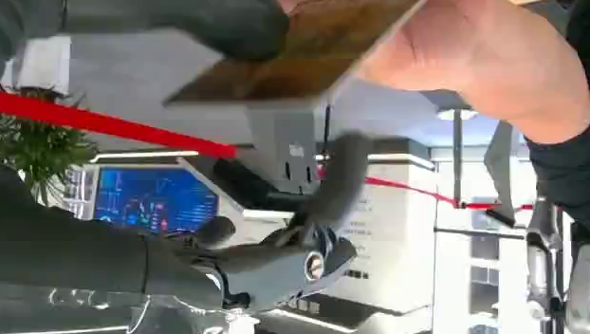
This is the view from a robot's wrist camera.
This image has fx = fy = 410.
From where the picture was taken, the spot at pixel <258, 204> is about 41.5 in away.
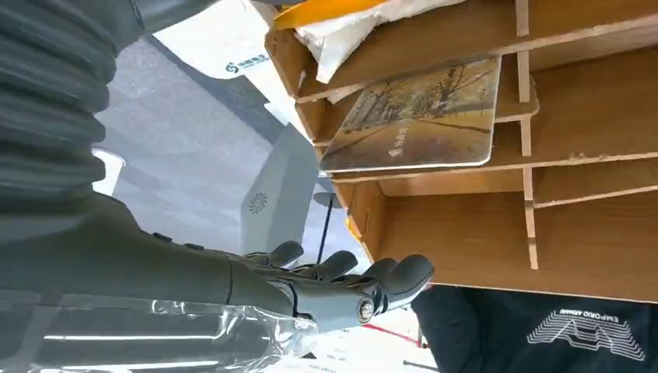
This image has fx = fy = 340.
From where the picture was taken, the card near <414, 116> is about 4.5 in away.
